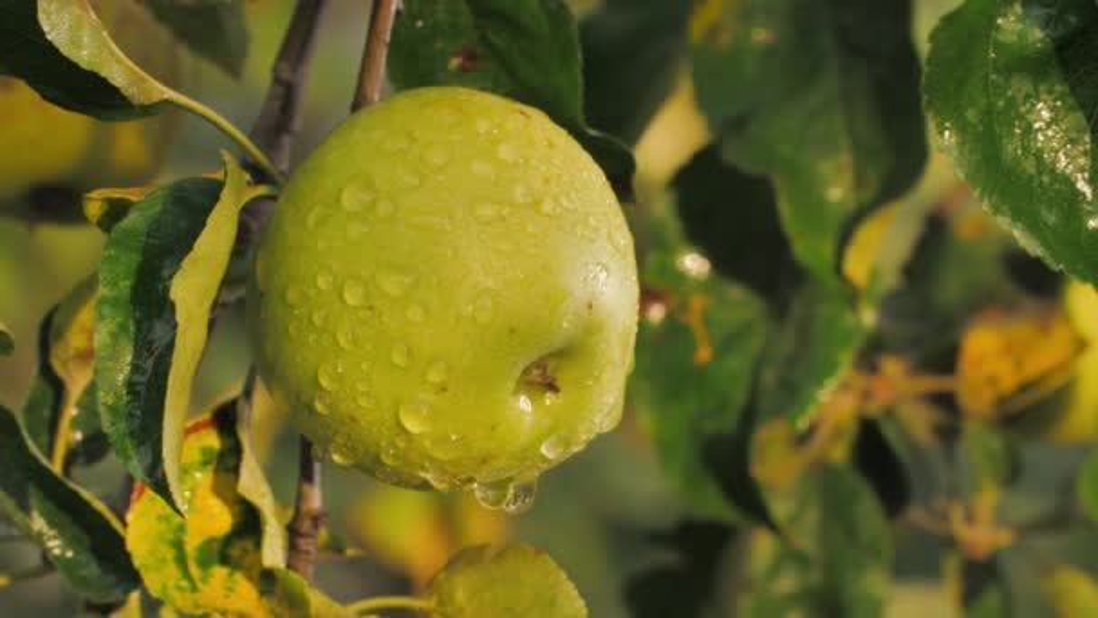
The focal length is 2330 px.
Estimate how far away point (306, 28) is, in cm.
48.1
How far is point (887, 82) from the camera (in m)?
0.54
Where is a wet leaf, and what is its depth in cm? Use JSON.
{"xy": [161, 317], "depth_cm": 40.7}
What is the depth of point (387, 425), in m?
0.40
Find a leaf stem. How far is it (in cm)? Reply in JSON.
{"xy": [228, 132], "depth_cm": 43.2}
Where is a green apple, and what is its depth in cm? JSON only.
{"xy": [448, 293], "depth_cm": 39.6}
